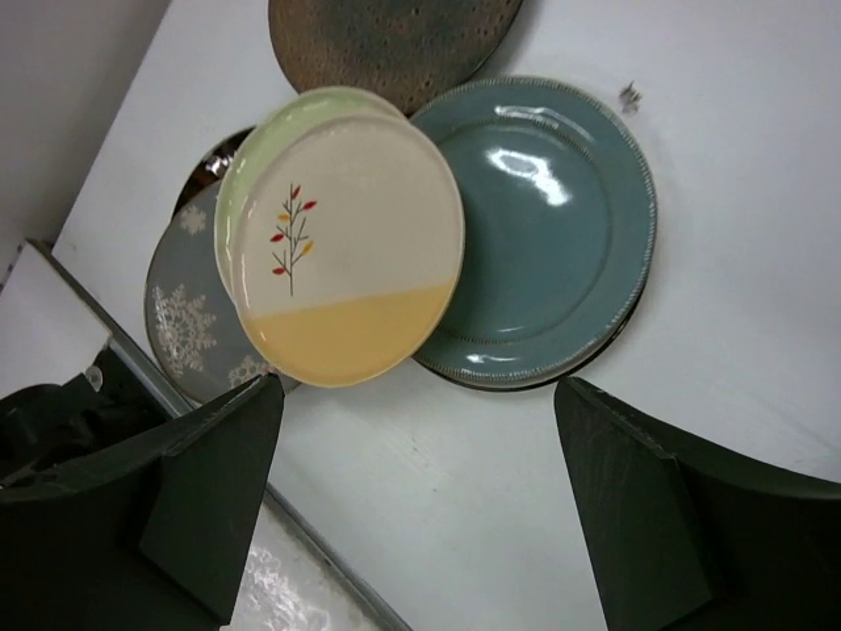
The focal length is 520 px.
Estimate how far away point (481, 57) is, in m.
0.396
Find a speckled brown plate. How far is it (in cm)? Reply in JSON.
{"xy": [404, 51], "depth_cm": 43.5}
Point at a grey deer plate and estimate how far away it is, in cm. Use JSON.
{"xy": [203, 349], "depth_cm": 47.2}
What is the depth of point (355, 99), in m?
0.409
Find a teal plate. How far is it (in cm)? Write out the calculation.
Pixel: (553, 176)
Endpoints: (532, 79), (537, 382)
Span in pixels = √((537 - 532)² + (382 - 79)²) = 303 px
Actual span ≈ 21.7 cm
Distance = focal length · actual span / span in pixels = 520 · 21.7 / 303 = 37.2 cm
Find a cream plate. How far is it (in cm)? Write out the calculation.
Pixel: (348, 242)
Endpoints: (255, 345), (441, 158)
Span in pixels = √((441 - 255)² + (345 - 158)²) = 264 px
Actual span ≈ 20.6 cm
Distance = focal length · actual span / span in pixels = 520 · 20.6 / 264 = 40.6 cm
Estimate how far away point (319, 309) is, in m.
0.399
